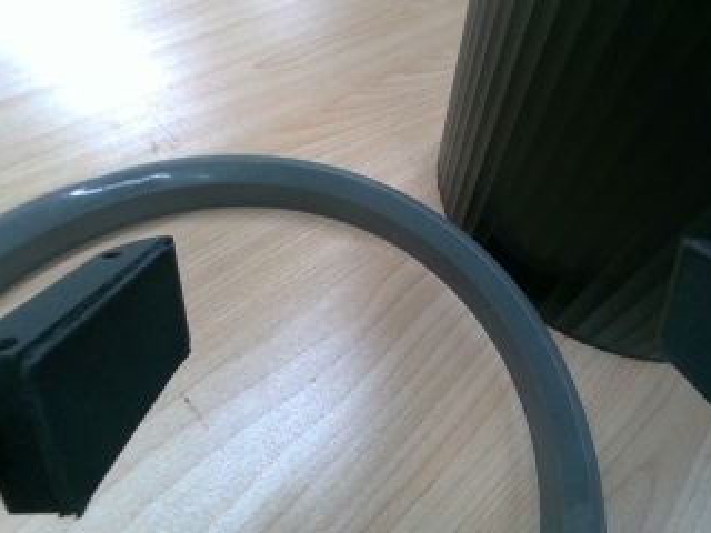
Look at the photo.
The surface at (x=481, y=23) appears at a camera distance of 17.7 cm.
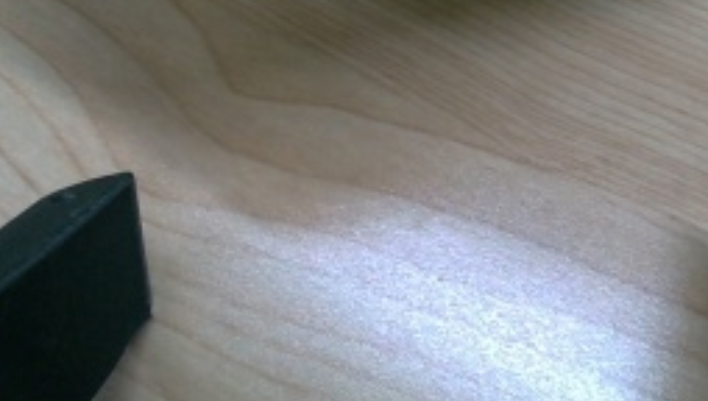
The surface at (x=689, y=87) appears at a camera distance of 11.3 cm.
